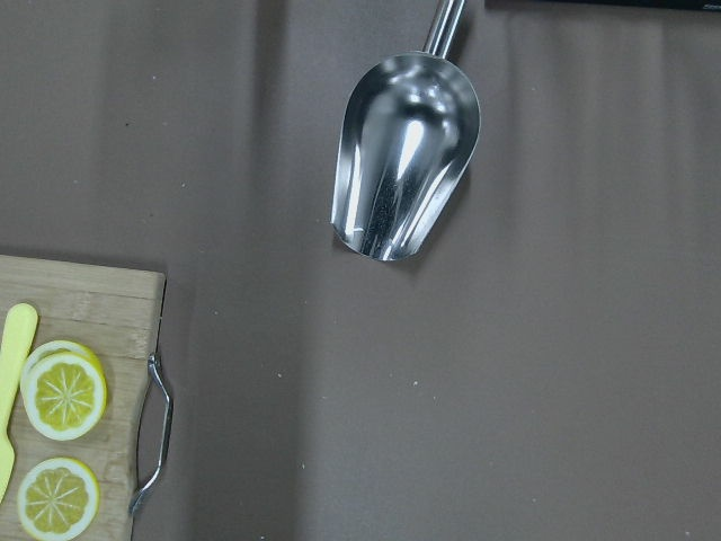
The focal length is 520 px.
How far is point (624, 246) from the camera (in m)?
0.399
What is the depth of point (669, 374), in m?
0.390
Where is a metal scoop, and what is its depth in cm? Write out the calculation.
Pixel: (411, 123)
Edge pixels: (384, 260), (431, 25)
Size in the image = sqrt((431 - 384)**2 + (260 - 25)**2) = 240 px
Real size ~ 17.0 cm
Distance from the camera = focal length * real size / size in the image = 520 * 17.0 / 240 = 36.8 cm
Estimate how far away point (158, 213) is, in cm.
40.9
